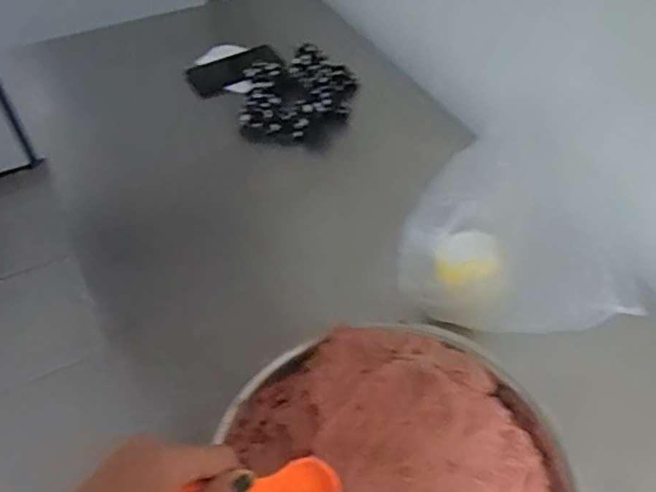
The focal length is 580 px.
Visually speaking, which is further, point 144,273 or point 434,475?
point 144,273

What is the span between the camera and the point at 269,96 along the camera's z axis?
0.89 metres

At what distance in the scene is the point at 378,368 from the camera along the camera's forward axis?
46.7cm

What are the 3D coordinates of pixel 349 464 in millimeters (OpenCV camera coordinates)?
(16, 155, 409)

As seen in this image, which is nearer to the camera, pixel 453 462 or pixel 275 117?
pixel 453 462

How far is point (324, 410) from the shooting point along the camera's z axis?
1.419 ft

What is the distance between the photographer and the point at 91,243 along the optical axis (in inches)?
69.33

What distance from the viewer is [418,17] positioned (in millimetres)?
1588

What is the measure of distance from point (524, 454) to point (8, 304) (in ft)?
5.23

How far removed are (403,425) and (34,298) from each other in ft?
5.00

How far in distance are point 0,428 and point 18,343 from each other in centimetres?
23.1

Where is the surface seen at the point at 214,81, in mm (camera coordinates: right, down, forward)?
(-190, -276, 974)

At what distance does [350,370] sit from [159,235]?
4.548 feet

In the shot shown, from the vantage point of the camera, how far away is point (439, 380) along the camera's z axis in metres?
0.47

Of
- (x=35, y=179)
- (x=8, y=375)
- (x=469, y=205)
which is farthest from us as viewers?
(x=35, y=179)

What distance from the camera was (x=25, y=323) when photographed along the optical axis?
1658mm

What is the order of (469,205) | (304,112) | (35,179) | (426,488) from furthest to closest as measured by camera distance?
(35,179) → (304,112) → (469,205) → (426,488)

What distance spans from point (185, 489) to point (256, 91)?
0.68 metres

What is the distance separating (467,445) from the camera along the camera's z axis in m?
0.44

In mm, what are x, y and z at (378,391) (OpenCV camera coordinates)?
(40, 113, 448)

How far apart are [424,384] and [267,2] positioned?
0.95 m

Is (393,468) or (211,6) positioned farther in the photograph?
(211,6)

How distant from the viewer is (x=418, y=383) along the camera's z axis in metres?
0.46
